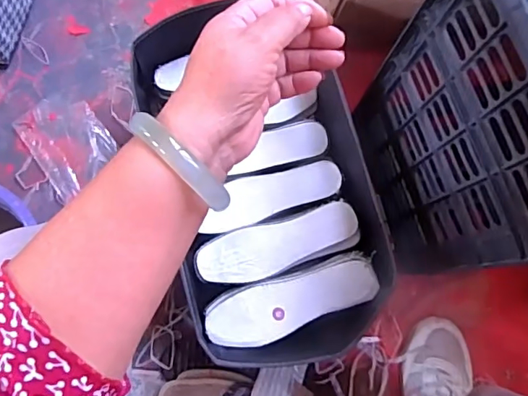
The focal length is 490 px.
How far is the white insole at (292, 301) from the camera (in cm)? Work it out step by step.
Endpoints: (205, 332), (377, 275)
True size ≈ 23.4 cm
Apparent size = √((377 - 205)² + (332 - 275)²) = 181 px
Depth = focal length · true size / apparent size = 490 · 23.4 / 181 = 63.3 cm
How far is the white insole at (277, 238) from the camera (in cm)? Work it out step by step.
Endpoints: (196, 271), (358, 221)
True size ≈ 23.1 cm
Apparent size = √((358 - 196)² + (271 - 221)²) = 170 px
Depth = focal length · true size / apparent size = 490 · 23.1 / 170 = 66.6 cm
